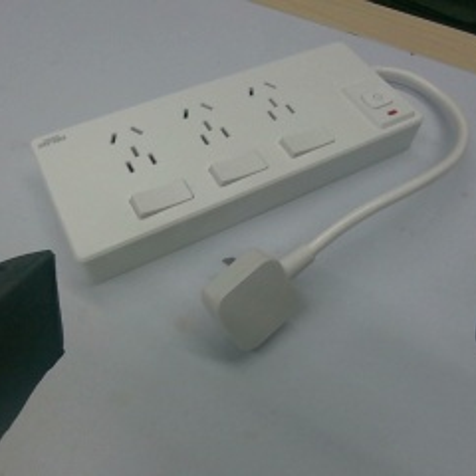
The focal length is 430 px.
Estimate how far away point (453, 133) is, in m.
0.286
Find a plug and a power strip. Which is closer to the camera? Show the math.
Plug: at (250, 296), depth: about 18.3 cm
Power strip: at (167, 169), depth: about 22.6 cm
Comparison: 18.3 < 22.6
Closer to the camera: plug
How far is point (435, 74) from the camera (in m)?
0.319
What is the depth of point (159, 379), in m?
0.192
